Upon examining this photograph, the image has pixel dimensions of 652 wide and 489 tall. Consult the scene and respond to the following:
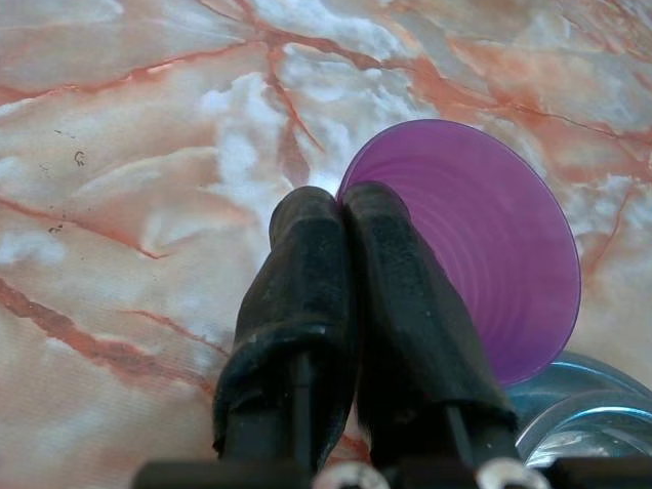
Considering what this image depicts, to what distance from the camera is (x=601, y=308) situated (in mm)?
250

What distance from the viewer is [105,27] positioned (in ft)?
0.70

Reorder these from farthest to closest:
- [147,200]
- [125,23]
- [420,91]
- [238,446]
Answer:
1. [420,91]
2. [125,23]
3. [147,200]
4. [238,446]

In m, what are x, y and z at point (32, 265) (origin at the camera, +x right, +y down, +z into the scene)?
(-0.111, 0.008, 0.156)

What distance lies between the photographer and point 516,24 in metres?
0.37

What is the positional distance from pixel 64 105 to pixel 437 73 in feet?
0.77

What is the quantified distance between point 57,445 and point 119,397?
0.02 metres

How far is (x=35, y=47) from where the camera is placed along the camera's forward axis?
0.20 meters

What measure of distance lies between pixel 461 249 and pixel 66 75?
0.645 ft

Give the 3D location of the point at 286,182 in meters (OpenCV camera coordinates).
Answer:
(-0.020, -0.031, 0.211)

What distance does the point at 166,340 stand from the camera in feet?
0.53

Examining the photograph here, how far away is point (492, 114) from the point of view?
299 mm

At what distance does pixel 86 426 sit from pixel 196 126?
0.14 meters

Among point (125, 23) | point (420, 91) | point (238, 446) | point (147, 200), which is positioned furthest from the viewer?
point (420, 91)

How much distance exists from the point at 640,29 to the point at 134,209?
0.57 meters

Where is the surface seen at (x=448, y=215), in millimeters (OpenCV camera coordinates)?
(46, -11, 155)

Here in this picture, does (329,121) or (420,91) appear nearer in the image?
(329,121)

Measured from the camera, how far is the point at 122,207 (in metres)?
0.18

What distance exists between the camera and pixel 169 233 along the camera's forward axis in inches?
7.04

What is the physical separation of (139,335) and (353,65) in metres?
0.21

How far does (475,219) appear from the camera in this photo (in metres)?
0.15

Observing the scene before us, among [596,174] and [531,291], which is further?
[596,174]

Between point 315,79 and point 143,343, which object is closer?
point 143,343
